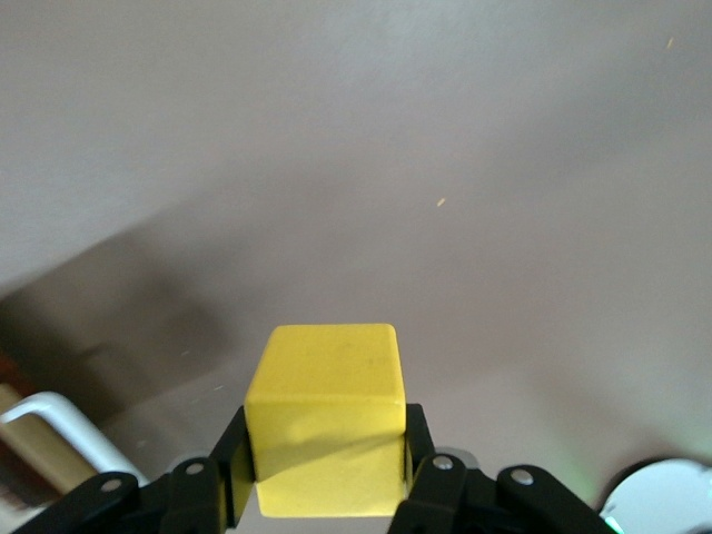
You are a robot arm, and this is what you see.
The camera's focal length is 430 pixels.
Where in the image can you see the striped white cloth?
I can't answer that: there isn't a striped white cloth in the photo.
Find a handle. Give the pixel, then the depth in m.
56,427, 0.319 m
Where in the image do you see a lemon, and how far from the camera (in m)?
I can't find the lemon in this picture.
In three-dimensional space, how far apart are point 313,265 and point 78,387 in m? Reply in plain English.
Straight line: 0.292 m.
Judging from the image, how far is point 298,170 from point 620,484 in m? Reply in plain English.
Somewhere around 0.573 m.
